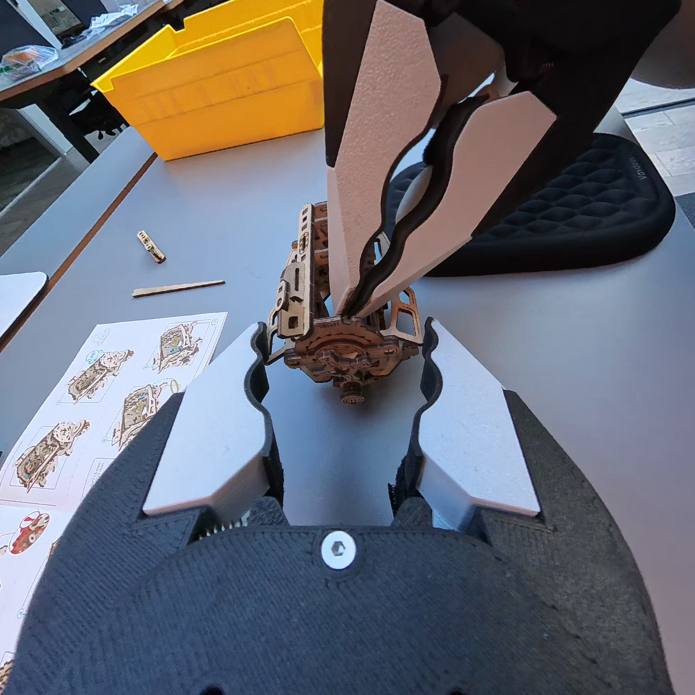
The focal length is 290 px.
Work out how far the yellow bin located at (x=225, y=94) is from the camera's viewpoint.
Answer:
35.0 cm
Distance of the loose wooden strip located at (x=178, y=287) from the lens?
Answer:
27.4 cm
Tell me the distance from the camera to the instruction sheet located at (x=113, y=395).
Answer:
22.4 cm
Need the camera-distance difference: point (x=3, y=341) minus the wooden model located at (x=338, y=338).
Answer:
18.7 cm
